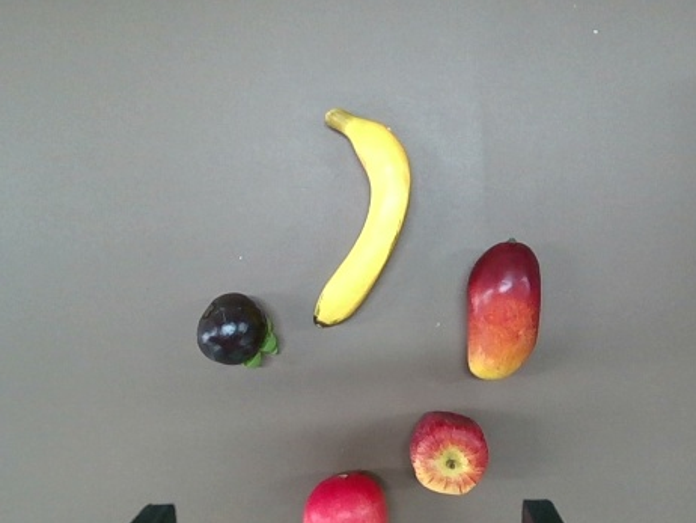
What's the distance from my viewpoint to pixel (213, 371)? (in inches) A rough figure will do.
I'd estimate 22 inches.
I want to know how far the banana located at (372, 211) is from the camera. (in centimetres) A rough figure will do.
It's 51 centimetres away.
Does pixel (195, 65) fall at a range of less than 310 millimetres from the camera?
nope
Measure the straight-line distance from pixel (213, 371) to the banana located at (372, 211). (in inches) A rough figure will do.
They're about 8 inches apart.
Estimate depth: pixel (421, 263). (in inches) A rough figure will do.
Roughly 21 inches.
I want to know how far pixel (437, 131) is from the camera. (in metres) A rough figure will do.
0.53 metres or so.
